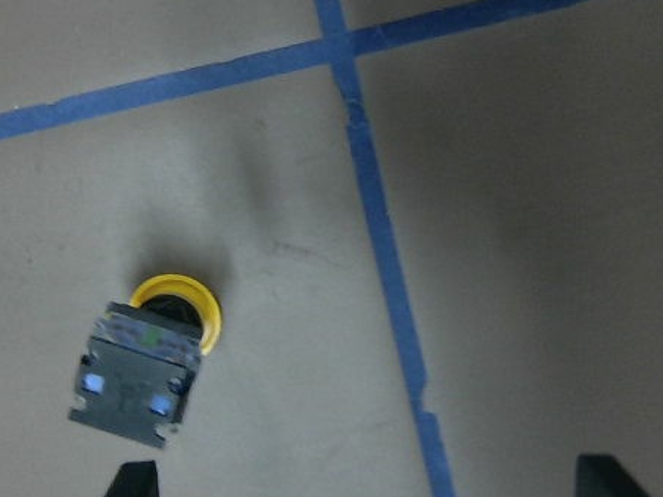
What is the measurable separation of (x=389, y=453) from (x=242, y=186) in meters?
0.13

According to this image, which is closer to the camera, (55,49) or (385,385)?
(55,49)

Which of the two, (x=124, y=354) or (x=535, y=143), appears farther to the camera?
(x=535, y=143)

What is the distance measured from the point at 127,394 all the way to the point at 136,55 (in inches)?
4.89

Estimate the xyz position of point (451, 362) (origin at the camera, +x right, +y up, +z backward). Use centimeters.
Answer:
(4.9, -4.6, -28.0)

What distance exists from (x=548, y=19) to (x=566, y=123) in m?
0.04

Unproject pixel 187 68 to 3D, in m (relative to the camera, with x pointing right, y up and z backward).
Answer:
(-0.054, 0.068, -0.253)

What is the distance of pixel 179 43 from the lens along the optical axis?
251 millimetres

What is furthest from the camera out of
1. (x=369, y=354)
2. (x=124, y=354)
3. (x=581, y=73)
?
(x=369, y=354)

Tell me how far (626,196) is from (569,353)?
0.07 metres

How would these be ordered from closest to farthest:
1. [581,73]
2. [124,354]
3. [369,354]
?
[124,354]
[581,73]
[369,354]

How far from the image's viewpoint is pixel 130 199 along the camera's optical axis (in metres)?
0.26

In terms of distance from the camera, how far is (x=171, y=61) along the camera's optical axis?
25.3cm

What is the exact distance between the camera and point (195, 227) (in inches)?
10.49

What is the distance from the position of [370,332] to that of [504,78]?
0.365ft

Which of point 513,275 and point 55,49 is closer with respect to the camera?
point 55,49

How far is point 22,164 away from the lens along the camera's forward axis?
0.26 m

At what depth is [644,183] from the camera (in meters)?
0.27

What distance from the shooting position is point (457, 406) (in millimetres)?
283

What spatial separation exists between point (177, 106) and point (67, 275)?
0.267 ft

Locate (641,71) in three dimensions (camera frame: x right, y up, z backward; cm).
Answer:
(11.6, 6.6, -25.6)

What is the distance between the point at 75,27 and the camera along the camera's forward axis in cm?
24.9

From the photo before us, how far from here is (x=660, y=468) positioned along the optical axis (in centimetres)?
29.0
